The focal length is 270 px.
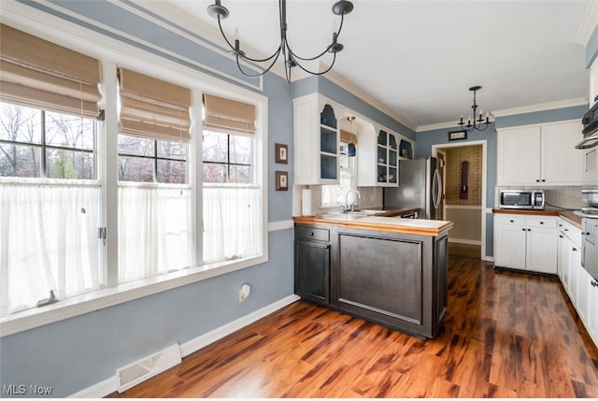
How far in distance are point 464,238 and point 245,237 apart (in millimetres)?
5902

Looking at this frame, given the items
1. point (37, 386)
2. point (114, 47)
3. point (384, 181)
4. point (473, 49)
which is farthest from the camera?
point (384, 181)

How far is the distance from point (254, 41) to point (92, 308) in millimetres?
2409

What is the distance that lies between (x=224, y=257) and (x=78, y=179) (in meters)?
1.28

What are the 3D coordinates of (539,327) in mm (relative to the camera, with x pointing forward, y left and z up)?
(2506, -2224, -1174)

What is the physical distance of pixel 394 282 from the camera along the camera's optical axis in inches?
96.0

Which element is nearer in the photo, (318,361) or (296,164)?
(318,361)

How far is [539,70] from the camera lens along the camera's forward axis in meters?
3.07

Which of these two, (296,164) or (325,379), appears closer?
(325,379)

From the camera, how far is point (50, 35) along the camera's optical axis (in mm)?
1548

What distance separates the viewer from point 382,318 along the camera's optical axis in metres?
2.51

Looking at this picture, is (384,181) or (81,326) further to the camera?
(384,181)

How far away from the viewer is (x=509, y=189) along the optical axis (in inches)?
184

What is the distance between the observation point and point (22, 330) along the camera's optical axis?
1.42m

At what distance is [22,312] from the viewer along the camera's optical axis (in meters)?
1.46

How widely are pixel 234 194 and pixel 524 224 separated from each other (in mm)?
4407

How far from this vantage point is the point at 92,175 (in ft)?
5.85

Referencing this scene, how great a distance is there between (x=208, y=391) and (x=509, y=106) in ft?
17.9

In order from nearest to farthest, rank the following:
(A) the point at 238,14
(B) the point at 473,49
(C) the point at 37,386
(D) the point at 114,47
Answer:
(C) the point at 37,386 → (D) the point at 114,47 → (A) the point at 238,14 → (B) the point at 473,49

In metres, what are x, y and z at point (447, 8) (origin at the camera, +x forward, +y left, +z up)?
(2.01, -1.10, 1.42)

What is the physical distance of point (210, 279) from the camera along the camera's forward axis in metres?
2.31

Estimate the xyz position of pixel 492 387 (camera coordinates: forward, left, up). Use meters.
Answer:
(1.74, -1.24, -1.20)

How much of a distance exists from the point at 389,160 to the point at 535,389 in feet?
11.6
